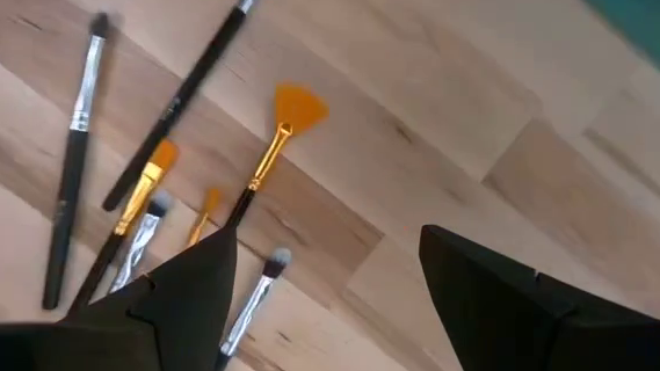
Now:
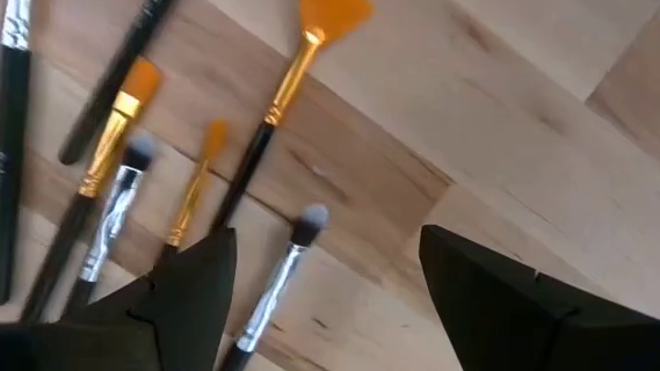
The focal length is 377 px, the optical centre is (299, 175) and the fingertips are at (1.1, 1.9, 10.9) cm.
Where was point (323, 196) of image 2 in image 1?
[288, 242]
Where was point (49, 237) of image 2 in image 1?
[90, 262]
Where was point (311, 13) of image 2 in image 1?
[284, 113]
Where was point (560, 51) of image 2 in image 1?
[462, 145]
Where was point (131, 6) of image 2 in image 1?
[161, 105]
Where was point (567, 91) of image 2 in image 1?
[468, 173]
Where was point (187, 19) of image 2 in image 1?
[199, 114]
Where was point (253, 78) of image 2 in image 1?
[242, 157]
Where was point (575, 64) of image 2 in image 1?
[473, 155]
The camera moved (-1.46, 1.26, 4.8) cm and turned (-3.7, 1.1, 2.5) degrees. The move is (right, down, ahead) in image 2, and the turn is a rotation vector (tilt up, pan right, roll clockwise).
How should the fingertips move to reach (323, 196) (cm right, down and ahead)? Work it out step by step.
In image 1: (288, 242)
Lens distortion: small
With the camera's turn undone = (288, 242) rotated by (3.7, -1.1, -2.5) degrees = (283, 218)
Shift in x = 283 − 323 = -40 px
Pixels from centre = 283 − 299 = -16 px
Depth = (focal length × move right − pixels from centre × move ahead) ÷ shift = (377 × (-1.46) − (-16) × 4.8) ÷ (-40) = (-550.42 − (-76.8)) ÷ (-40) = -473.62 ÷ (-40) = 11.8 cm
Right of the camera = (x − centre x) × depth ÷ focal length = (323 − 299) × 11.8 ÷ 377 = 0.8 cm
Down from the camera = (y − centre y) × depth ÷ focal length = (196 − 175) × 11.8 ÷ 377 = 0.7 cm
Offset = (right, down, depth) − fingertips = (0.8, 0.7, 11.8) − (1.1, 1.9, 10.9) = (-0.3, -1.2, 0.9) cm
Between the fingers? maybe
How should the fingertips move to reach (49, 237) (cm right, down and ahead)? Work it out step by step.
In image 1: (90, 262)
Lens distortion: small
With the camera's turn undone = (90, 262) rotated by (3.7, -1.1, -2.5) degrees = (87, 247)
Shift in x = 87 − 49 = 38 px
Pixels from centre = 87 − 299 = -212 px
Depth = (focal length × move right − pixels from centre × move ahead) ÷ shift = (377 × (-1.46) − (-212) × 4.8) ÷ 38 = (-550.42 − (-1017.6)) ÷ 38 = 467.18 ÷ 38 = 12.3 cm
Right of the camera ≈ -8.3 cm
Down from the camera ≈ 2.1 cm
Offset = (right, down, depth) − fingertips = (-8.3, 2.1, 12.3) − (1.1, 1.9, 10.9) = (-9.4, 0.2, 1.4) cm
Between the fingers? no
